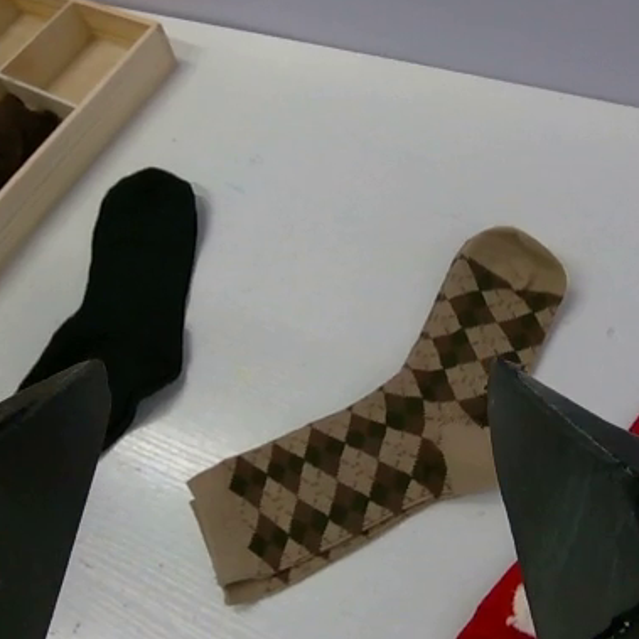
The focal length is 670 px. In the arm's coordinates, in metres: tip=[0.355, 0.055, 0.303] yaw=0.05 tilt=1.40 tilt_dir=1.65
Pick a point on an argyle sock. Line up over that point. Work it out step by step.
Argyle sock: at (388, 435)
Going straight down, the gripper lands at: (394, 568)
Error right in the picture ≈ 0.001 m
Error up in the picture ≈ 0.079 m
Picture right, in the arm's axes = (cos(yaw), sin(yaw)) = (cos(0.05), sin(0.05)) = (0.999, 0.050)
Picture up, in the arm's axes = (-sin(yaw), cos(yaw)) = (-0.050, 0.999)
Move = error right × picture right + error up × picture up = 0.001 × (0.999, 0.050) + 0.079 × (-0.050, 0.999) = (-0.003, 0.079) m
New position = tip + move = (0.355, 0.055) + (-0.003, 0.079) = (0.352, 0.134) m
Length of the move = √((-0.003)² + 0.079²) = 0.079 m
Lined up before the move (within 0.02 m)? 0.079 ≥ 0.02, so no
